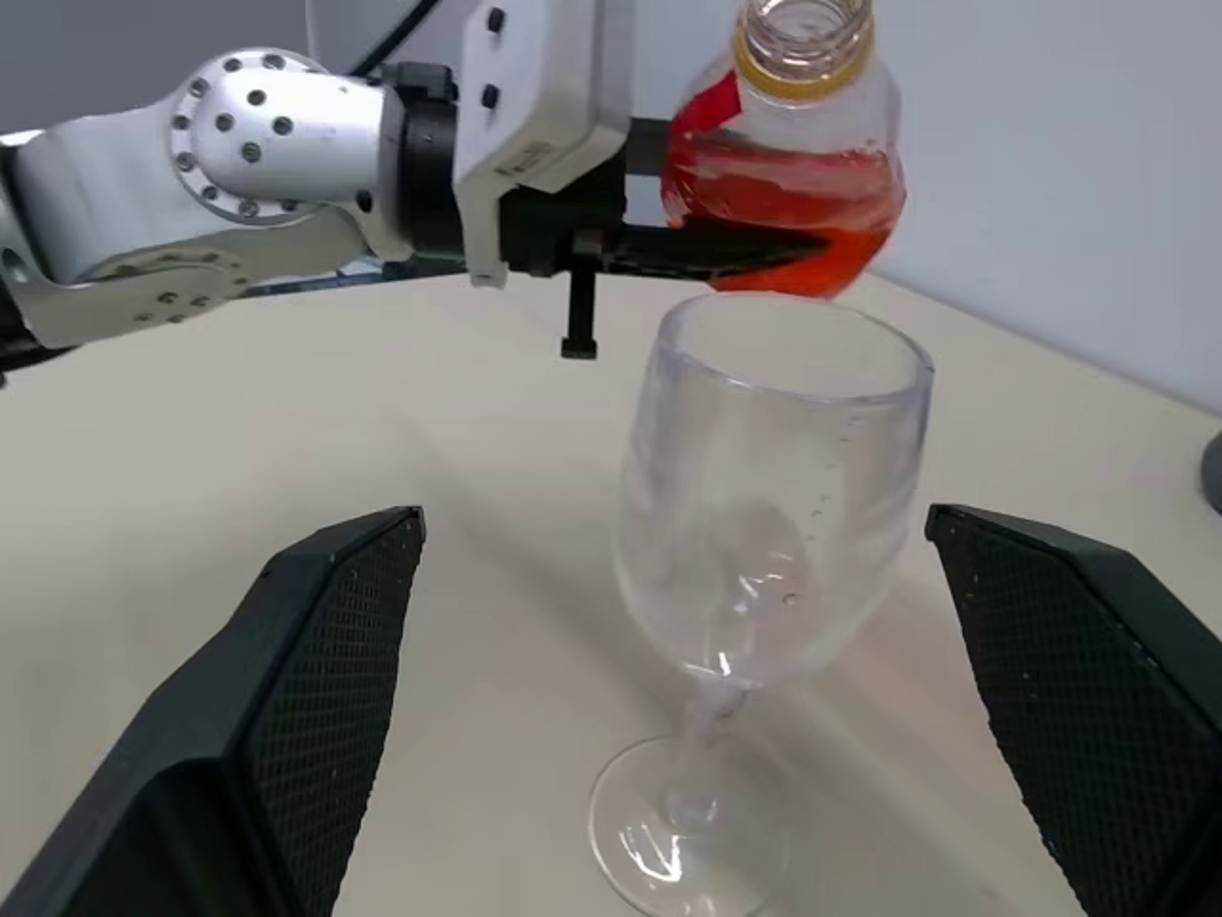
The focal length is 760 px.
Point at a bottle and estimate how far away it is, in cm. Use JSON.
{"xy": [787, 128], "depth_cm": 21.3}
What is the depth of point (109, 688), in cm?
29.0
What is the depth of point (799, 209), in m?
0.233
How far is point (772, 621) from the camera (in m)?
0.185
